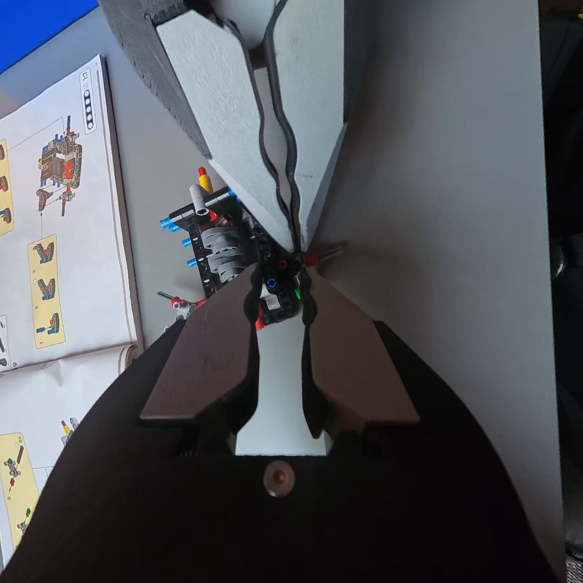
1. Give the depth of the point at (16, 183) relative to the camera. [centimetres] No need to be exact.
It's roughly 26 centimetres from the lens.
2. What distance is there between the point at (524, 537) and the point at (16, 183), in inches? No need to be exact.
About 16 inches apart.
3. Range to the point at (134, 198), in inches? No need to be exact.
I'd say 9 inches.
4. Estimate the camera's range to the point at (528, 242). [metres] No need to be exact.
It's about 0.14 metres away.
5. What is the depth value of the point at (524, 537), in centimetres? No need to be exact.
5 centimetres.
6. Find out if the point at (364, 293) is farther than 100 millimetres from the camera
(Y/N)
Y.
